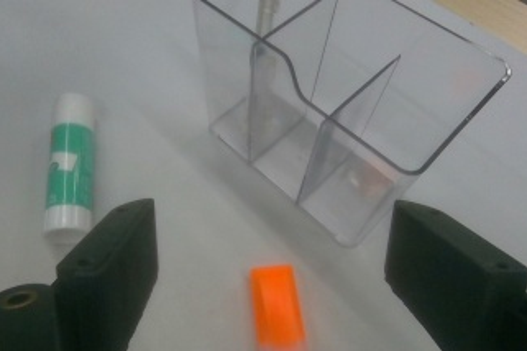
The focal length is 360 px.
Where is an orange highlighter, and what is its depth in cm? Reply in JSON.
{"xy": [283, 327], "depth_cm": 17.7}
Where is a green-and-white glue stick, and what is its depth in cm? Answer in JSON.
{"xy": [69, 168], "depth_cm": 20.8}
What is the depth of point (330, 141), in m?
0.155
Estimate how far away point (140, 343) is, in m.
0.188
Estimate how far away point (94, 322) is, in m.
0.066
